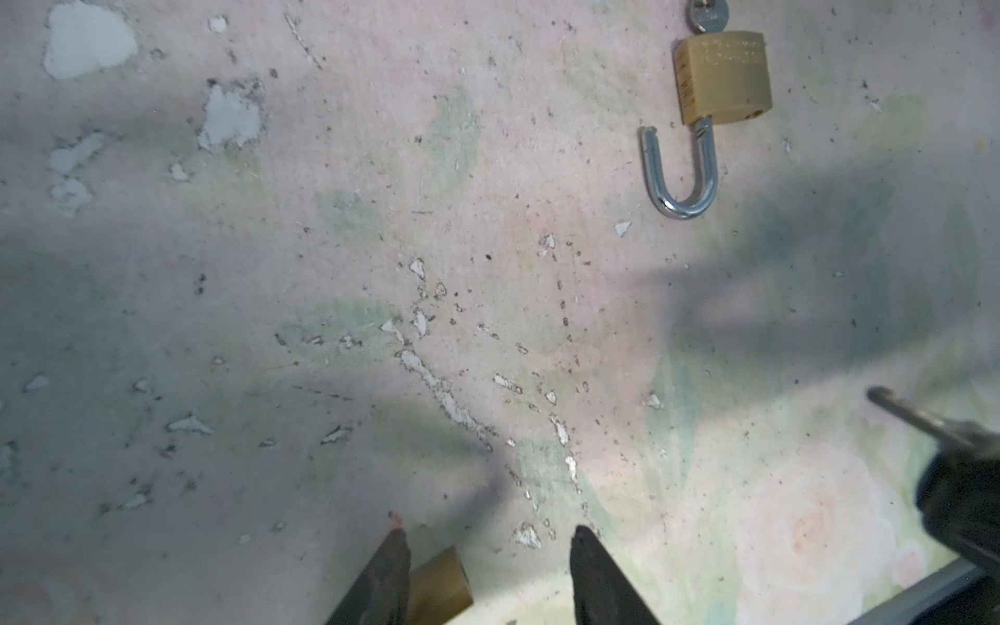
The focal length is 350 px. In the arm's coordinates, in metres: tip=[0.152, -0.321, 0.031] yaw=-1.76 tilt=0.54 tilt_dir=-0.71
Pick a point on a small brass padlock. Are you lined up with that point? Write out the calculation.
Small brass padlock: at (720, 61)
Where the gripper would land: (463, 506)
Offset right in the picture ≈ 0.095 m
Offset up in the picture ≈ 0.147 m
Picture right, in the arm's axes = (cos(yaw), sin(yaw)) = (cos(-1.76), sin(-1.76)) = (-0.188, -0.982)
Picture up, in the arm's axes = (-sin(yaw), cos(yaw)) = (0.982, -0.188)
Move = offset right · picture right + offset up · picture up = 0.095 · (-0.188, -0.982) + 0.147 · (0.982, -0.188) = (0.126, -0.121) m
Goal = tip + move = (0.152, -0.321) + (0.126, -0.121) = (0.278, -0.442) m
Length of the move = √(0.126² + (-0.121)²) = 0.175 m
Lined up (within 0.02 m)? 0.175 ≥ 0.02, so no
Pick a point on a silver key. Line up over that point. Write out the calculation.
Silver key: at (706, 22)
Where the gripper would land: (463, 506)
Offset right in the picture ≈ 0.095 m
Offset up in the picture ≈ 0.165 m
Picture right, in the arm's axes = (cos(yaw), sin(yaw)) = (cos(-1.76), sin(-1.76)) = (-0.188, -0.982)
Picture up, in the arm's axes = (-sin(yaw), cos(yaw)) = (0.982, -0.188)
Move = offset right · picture right + offset up · picture up = 0.095 · (-0.188, -0.982) + 0.165 · (0.982, -0.188) = (0.144, -0.124) m
Goal = tip + move = (0.152, -0.321) + (0.144, -0.124) = (0.296, -0.445) m
Length of the move = √(0.144² + (-0.124)²) = 0.190 m
Lined up already (within 0.02 m)? 0.190 ≥ 0.02, so no
